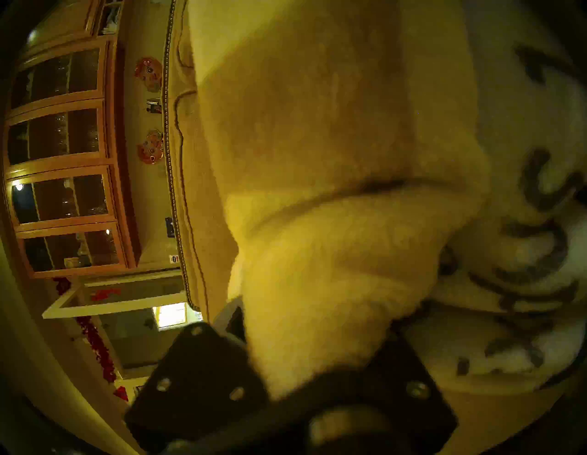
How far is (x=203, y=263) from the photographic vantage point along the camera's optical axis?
50.5 centimetres

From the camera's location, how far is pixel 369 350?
0.068 m

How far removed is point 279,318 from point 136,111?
2113 mm

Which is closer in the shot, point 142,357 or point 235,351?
point 235,351

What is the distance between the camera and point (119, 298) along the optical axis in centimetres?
152.3

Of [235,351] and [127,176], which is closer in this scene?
[235,351]

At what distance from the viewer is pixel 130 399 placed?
2281 mm

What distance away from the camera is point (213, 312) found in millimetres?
559

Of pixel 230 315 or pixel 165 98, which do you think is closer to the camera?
pixel 230 315

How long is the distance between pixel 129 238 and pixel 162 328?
2003mm

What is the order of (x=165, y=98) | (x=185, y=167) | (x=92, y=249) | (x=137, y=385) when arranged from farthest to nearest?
1. (x=137, y=385)
2. (x=92, y=249)
3. (x=165, y=98)
4. (x=185, y=167)

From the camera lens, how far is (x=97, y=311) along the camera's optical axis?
1286mm

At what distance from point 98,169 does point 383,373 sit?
1.904m

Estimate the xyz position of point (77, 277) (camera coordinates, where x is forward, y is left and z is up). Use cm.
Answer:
(162.1, 189.1, -43.0)

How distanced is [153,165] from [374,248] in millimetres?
2105

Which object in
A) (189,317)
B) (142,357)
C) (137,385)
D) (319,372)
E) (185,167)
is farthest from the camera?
(189,317)

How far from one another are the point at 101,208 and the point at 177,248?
1278mm

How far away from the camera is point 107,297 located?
1.519 m

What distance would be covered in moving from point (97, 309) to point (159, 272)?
75.5 centimetres

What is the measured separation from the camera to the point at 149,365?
2.585 m

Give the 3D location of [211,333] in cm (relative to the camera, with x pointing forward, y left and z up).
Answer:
(7.7, 3.0, -3.8)

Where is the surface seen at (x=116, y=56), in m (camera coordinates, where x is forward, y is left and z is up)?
(1.140, 1.181, 1.146)

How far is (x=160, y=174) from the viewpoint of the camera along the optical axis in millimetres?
1778
